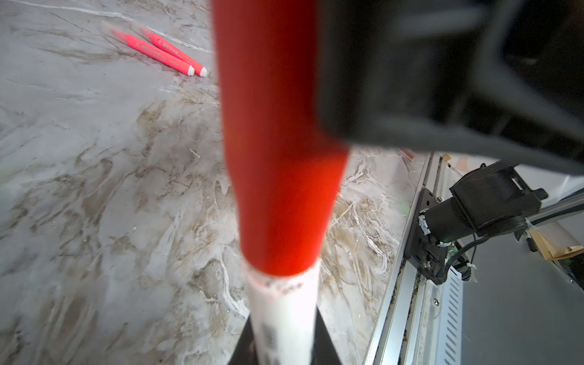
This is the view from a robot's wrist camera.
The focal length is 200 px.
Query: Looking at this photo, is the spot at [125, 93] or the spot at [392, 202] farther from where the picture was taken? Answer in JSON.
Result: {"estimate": "spot at [392, 202]"}
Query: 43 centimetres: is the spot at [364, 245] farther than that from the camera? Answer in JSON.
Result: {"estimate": false}
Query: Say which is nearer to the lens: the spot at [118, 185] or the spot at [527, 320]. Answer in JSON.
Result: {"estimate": "spot at [118, 185]"}
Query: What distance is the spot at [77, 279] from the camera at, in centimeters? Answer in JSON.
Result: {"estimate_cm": 16.7}
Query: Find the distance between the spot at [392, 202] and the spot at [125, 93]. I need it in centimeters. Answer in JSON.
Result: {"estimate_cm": 46.0}
